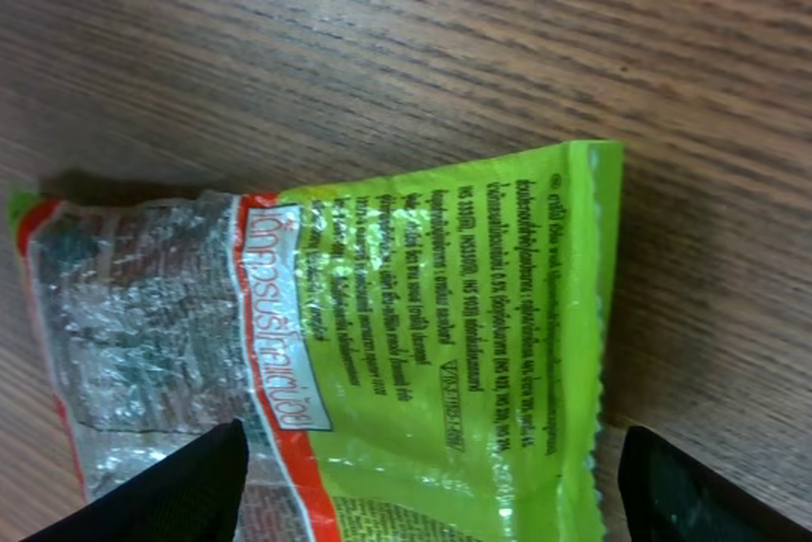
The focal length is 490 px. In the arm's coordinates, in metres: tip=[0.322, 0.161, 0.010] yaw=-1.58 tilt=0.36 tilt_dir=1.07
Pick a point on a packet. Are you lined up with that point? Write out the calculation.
Packet: pixel (369, 315)
Spot straight below the gripper: (432, 447)
Gap right in the picture ≈ -0.011 m
Gap up in the picture ≈ 0.027 m
Picture right, in the arm's axes = (cos(yaw), sin(yaw)) = (cos(-1.58), sin(-1.58)) = (-0.009, -1.000)
Picture up, in the arm's axes = (-sin(yaw), cos(yaw)) = (1.000, -0.009)
Move = gap right × picture right + gap up × picture up = -0.011 × (-0.009, -1.000) + 0.027 × (1.000, -0.009) = (0.027, 0.011) m
Target = tip + move = (0.322, 0.161) + (0.027, 0.011) = (0.349, 0.172) m
Length of the move = √(0.027² + 0.011²) = 0.029 m
Lined up (within 0.02 m)? 0.029 ≥ 0.02, so no
